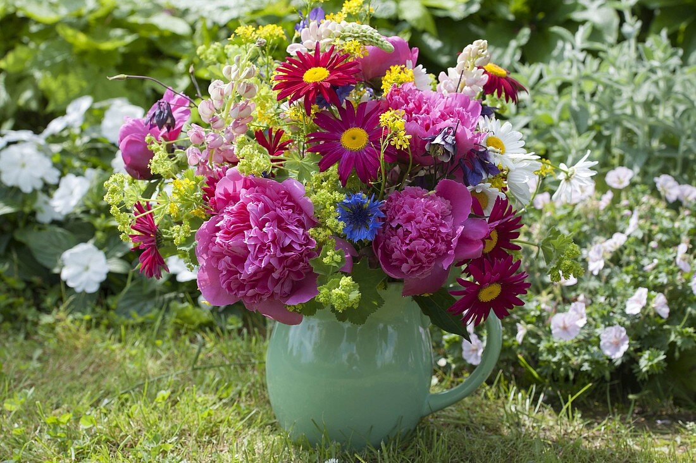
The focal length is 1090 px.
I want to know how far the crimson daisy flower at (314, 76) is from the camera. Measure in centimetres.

Around 96.4 cm.

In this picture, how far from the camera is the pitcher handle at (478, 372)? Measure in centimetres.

The depth is 114.4 cm.

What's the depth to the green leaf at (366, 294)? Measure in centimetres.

100.7 cm or so.

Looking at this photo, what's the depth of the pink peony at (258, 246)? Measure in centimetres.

About 94.2 cm.

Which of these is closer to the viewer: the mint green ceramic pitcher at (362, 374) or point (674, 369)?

The closer one is the mint green ceramic pitcher at (362, 374).

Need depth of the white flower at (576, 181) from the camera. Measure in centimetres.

I'd estimate 105.2 cm.

